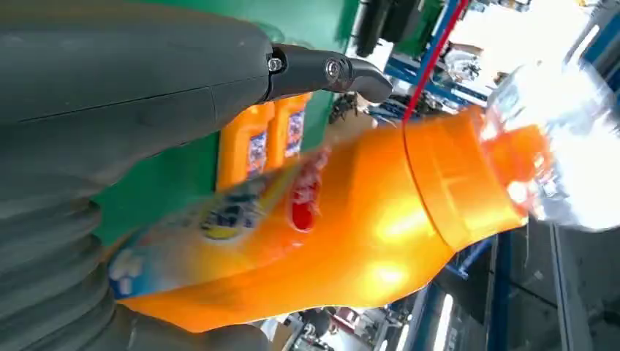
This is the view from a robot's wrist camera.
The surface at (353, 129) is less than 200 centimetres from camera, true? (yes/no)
Yes
